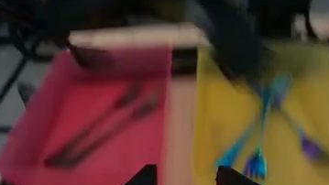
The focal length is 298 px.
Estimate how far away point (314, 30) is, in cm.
57.7
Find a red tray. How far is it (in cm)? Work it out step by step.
Pixel: (37, 136)
Edges: (16, 122), (164, 125)
Size in pixels = sqrt((164 - 16)^2 + (125 - 122)^2) = 148 px
True size: about 19.5 cm
Distance = focal length * true size / size in pixels = 298 * 19.5 / 148 = 39.3 cm
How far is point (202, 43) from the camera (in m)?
0.584
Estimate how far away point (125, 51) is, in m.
0.486
